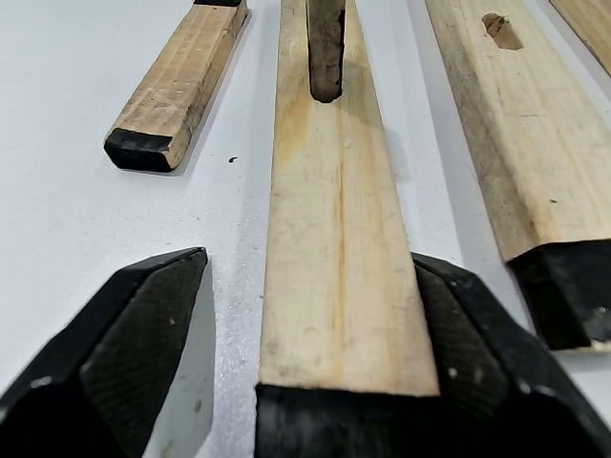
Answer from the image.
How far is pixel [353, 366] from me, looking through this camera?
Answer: about 6.4 centimeters
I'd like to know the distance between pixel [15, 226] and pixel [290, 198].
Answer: about 11.0 centimeters
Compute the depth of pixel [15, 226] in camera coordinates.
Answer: about 11.0 centimeters
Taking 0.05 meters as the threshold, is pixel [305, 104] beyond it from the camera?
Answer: yes
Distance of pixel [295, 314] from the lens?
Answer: about 7.0 centimeters
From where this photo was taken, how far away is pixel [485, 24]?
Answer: about 14.5 centimeters
